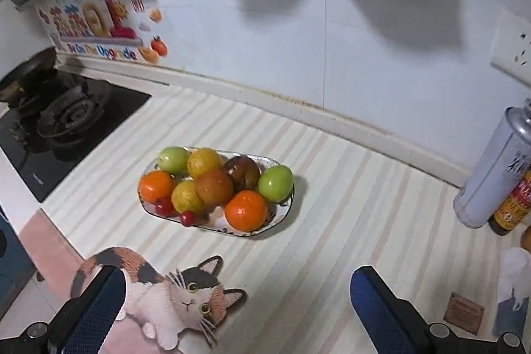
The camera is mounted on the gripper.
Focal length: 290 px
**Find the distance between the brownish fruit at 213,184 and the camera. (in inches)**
16.5 in.

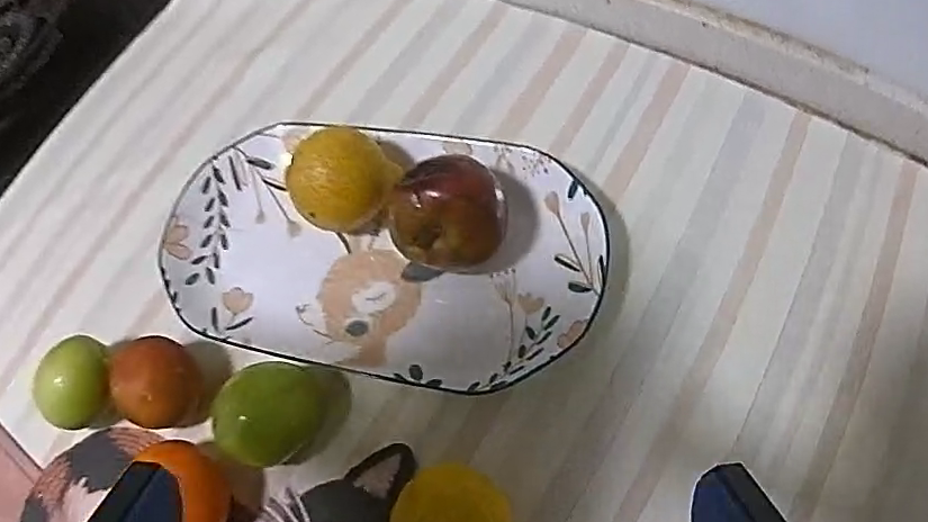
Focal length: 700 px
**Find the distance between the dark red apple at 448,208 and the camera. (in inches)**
14.3 in.

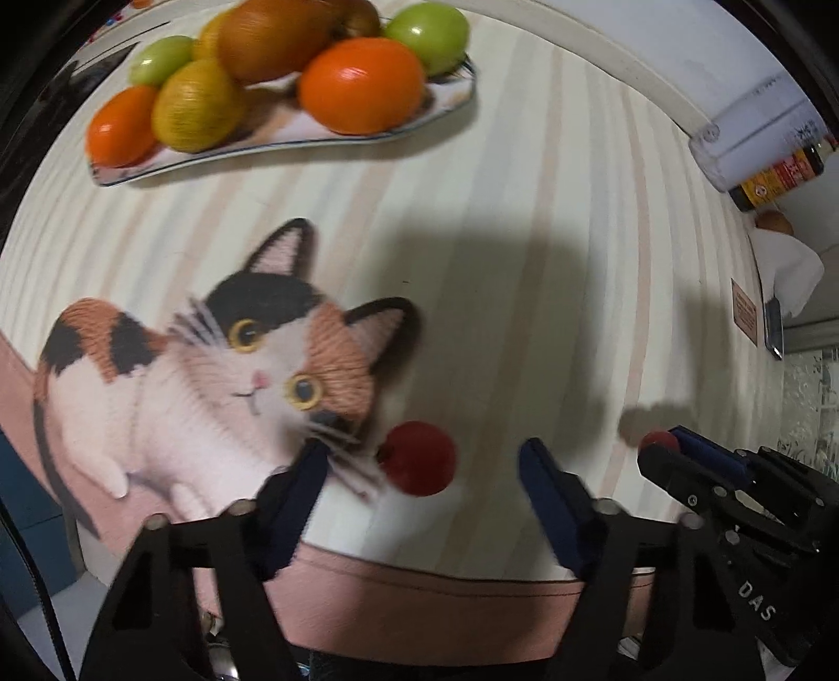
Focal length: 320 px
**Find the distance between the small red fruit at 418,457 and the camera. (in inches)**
4.8 in.

